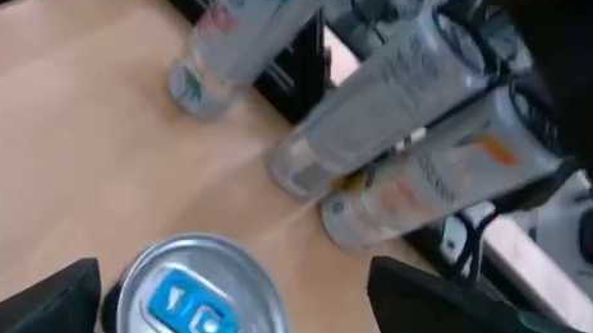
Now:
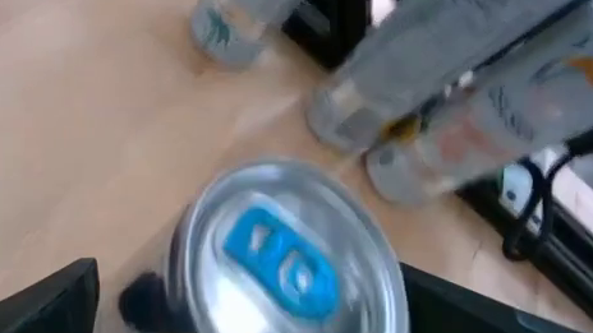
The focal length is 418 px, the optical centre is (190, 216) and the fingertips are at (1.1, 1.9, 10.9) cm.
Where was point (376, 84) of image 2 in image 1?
[326, 144]
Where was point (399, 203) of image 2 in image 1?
[347, 247]
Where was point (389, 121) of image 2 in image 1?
[340, 175]
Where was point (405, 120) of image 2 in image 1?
[354, 174]
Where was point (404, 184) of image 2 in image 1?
[352, 230]
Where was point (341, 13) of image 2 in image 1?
[304, 76]
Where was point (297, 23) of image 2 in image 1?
[266, 79]
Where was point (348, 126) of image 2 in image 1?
[303, 178]
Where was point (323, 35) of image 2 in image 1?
[289, 92]
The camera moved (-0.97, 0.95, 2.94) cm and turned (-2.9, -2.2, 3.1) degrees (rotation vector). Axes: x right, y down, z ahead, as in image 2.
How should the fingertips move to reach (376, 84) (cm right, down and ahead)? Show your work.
Same point in image 1: (326, 144)
Lens distortion: small
With the camera's turn undone = (326, 144) rotated by (2.9, 2.2, -3.1) degrees = (341, 113)
Shift in x = 341 - 376 = -35 px
Pixels from centre = 341 - 190 = 151 px
Depth = (focal length * move right - pixels from centre * move ahead) / shift = (418 * (-0.97) - 151 * 2.94) / (-35) = (-405.46 - 443.94) / (-35) = -849.4 / (-35) = 24.3 cm
Right of the camera = (x - centre x) * depth / focal length = (376 - 190) * 24.3 / 418 = 10.8 cm
Down from the camera = (y - centre y) * depth / focal length = (84 - 216) * 24.3 / 418 = -7.7 cm
Offset = (right, down, depth) - fingertips = (10.8, -7.7, 24.3) - (1.1, 1.9, 10.9) = (9.7, -9.6, 13.4) cm
Would the fingertips close on that exact spot? no
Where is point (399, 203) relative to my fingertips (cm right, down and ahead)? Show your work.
Same point in image 1: (347, 247)
Lens distortion: small
With the camera's turn undone = (347, 247) rotated by (2.9, 2.2, -3.1) degrees = (366, 217)
Shift in x = 366 - 399 = -33 px
Pixels from centre = 366 - 190 = 176 px
Depth = (focal length * move right - pixels from centre * move ahead) / shift = (418 * (-0.97) - 176 * 2.94) / (-33) = (-405.46 - 517.44) / (-33) = -922.9 / (-33) = 28.0 cm
Right of the camera: about 14.2 cm
Down from the camera: about -0.9 cm
Offset = (right, down, depth) - fingertips = (14.2, -0.9, 28.0) - (1.1, 1.9, 10.9) = (13.1, -2.8, 17.1) cm
Would the fingertips close on that exact spot? no
